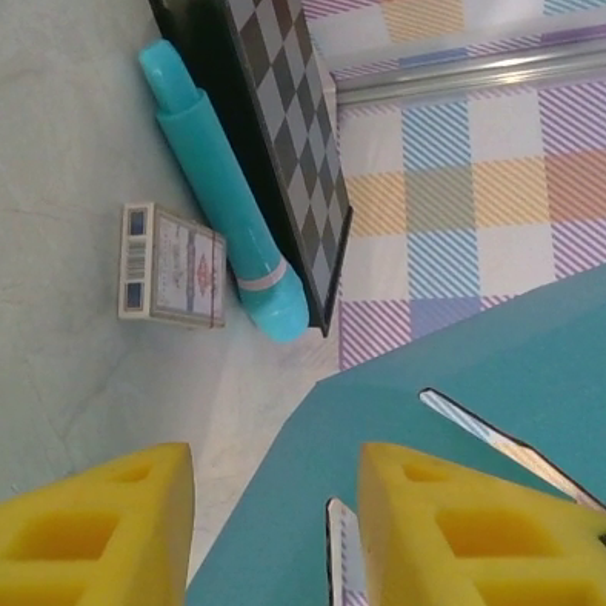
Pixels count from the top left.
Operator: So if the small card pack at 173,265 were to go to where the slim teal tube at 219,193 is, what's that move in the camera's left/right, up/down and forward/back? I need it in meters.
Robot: right: 0.020 m; up: 0.043 m; forward: 0.051 m
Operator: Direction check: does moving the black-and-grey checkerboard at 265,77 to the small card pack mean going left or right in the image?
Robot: left
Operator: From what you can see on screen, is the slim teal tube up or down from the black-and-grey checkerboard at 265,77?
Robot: down
